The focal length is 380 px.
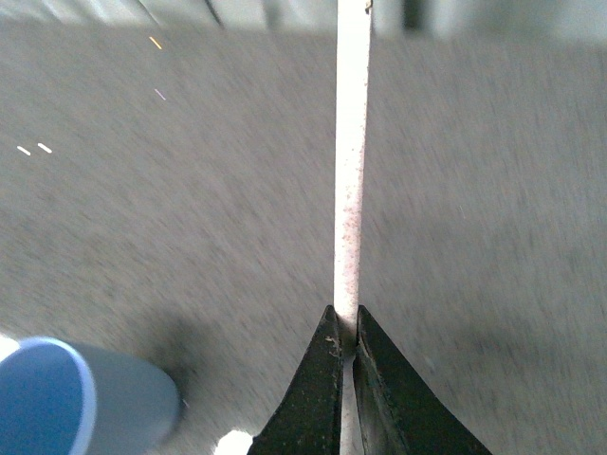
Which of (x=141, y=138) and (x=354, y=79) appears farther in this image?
(x=141, y=138)

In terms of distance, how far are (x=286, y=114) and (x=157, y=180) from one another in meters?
0.130

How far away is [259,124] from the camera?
0.336m

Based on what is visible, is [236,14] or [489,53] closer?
[489,53]

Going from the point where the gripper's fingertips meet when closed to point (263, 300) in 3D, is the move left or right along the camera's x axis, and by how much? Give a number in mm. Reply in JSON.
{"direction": "left", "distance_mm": 38}

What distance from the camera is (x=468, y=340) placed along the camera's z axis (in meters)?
0.242

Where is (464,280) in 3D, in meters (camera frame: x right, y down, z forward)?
(0.109, 0.033, 0.255)

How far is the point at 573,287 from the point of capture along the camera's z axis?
0.785 feet

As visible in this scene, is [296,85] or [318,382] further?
[296,85]

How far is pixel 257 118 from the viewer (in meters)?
0.338

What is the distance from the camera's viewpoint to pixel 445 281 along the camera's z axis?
0.257 metres

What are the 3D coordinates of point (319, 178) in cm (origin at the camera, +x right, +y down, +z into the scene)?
(1.2, -4.3, 30.5)

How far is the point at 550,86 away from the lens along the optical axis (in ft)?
0.944

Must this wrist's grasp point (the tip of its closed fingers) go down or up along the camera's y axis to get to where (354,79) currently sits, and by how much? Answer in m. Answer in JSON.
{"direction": "up", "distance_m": 0.054}

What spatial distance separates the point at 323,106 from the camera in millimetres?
326

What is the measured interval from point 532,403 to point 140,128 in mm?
385

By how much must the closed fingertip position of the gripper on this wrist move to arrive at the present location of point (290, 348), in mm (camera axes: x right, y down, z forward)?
(-17, 59, 165)

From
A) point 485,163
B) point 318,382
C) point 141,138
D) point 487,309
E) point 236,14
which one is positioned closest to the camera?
point 318,382

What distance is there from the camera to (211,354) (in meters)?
0.276

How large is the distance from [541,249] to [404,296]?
0.096 metres

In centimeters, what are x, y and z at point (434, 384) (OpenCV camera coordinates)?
(8.3, 9.6, 23.7)

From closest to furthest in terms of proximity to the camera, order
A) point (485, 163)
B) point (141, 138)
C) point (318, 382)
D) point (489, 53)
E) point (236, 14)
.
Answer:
point (318, 382) < point (485, 163) < point (489, 53) < point (141, 138) < point (236, 14)

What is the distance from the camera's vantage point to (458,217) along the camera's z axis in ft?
0.886

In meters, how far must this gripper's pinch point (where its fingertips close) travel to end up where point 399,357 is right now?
0.025

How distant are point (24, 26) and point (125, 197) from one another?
30.8 centimetres

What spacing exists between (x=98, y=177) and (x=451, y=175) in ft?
1.034

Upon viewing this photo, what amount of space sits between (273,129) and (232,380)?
20.7 cm
